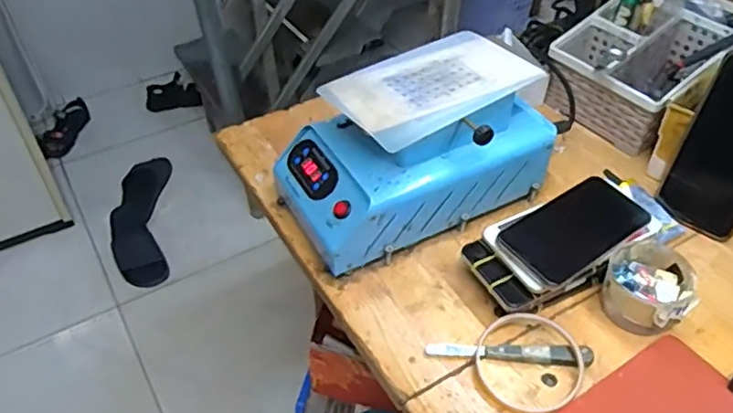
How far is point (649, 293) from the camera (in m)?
0.490
